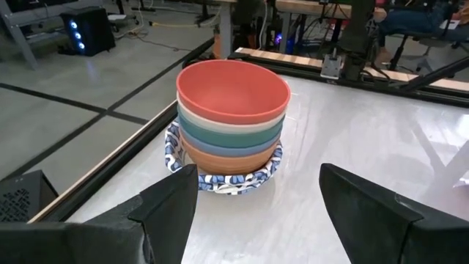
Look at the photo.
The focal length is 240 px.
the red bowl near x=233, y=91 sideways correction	left: 0.017 m
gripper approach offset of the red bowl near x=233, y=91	0.278 m
